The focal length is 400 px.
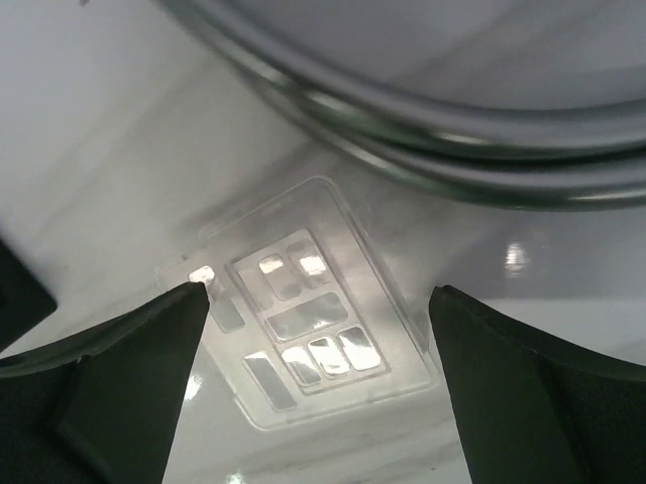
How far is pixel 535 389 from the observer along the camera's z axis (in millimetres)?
78

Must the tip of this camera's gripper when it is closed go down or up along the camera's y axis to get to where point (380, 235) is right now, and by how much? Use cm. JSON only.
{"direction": "up", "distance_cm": 2.1}

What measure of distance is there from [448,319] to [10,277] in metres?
0.205

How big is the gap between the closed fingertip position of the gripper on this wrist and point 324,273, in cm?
1.4

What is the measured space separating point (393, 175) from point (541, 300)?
0.075 m

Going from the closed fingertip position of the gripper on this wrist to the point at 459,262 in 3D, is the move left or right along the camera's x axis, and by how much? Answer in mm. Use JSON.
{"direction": "right", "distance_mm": 54}

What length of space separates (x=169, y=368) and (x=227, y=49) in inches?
3.57

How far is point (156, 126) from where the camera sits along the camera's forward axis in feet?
0.486

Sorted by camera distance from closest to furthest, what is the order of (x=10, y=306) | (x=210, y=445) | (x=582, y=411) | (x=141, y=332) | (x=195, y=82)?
1. (x=582, y=411)
2. (x=141, y=332)
3. (x=195, y=82)
4. (x=10, y=306)
5. (x=210, y=445)

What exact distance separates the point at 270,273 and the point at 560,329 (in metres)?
0.115

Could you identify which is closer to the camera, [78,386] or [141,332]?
[78,386]

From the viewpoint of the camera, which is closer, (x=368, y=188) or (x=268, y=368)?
(x=368, y=188)

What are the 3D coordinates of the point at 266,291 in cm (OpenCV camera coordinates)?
(-2.6, 2.0, 17.2)

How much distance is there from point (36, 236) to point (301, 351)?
14.0cm

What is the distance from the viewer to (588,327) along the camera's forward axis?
0.144 m

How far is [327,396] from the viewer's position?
0.632 ft

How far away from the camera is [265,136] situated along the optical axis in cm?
14.0

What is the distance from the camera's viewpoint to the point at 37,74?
0.150 metres

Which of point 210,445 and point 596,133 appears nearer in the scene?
point 596,133

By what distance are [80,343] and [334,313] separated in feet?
0.330

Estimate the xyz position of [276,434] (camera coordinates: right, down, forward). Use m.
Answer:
(-0.027, 0.104, 0.216)

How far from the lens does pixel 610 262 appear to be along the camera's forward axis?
0.132 m

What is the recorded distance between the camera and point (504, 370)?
0.091 meters

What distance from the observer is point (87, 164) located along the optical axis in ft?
0.537

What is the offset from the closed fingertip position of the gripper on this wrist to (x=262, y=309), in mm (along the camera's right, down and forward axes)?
(-22, 11, 28)

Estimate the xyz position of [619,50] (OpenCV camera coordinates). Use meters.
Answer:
(0.079, -0.053, 0.106)

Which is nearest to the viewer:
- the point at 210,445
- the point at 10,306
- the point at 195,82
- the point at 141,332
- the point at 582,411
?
the point at 582,411
